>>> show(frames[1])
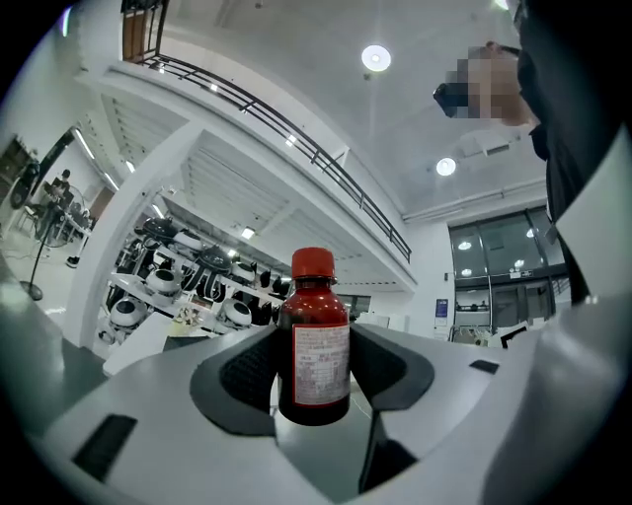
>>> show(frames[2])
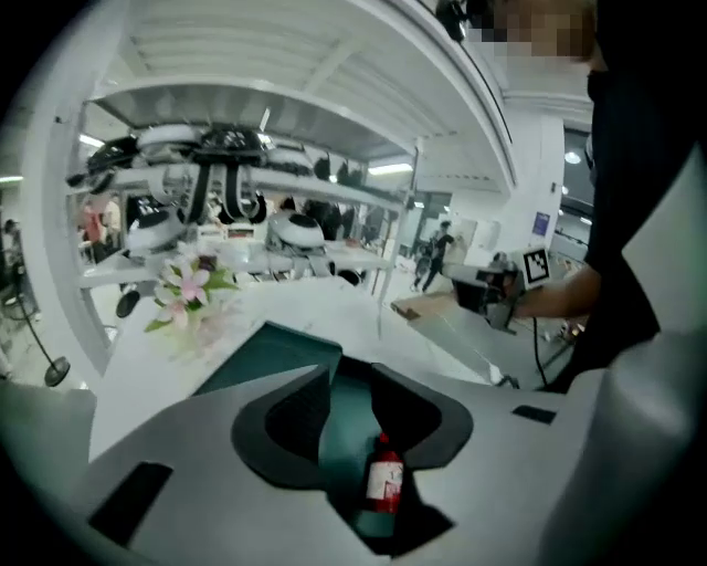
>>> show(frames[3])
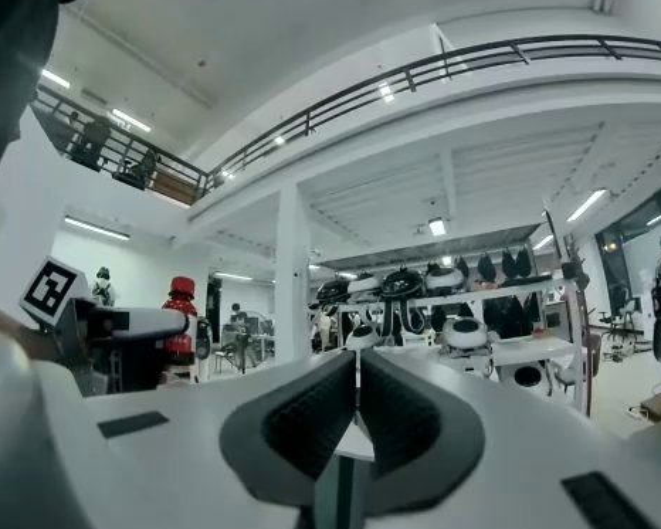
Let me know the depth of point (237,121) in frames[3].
3.93 m
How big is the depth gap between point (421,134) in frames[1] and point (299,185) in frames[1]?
0.71 m
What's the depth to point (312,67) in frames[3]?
2.80 m
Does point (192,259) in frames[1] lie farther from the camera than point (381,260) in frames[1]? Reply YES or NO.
NO
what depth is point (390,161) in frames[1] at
3.29 m
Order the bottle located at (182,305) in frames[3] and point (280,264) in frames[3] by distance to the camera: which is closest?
the bottle located at (182,305) in frames[3]
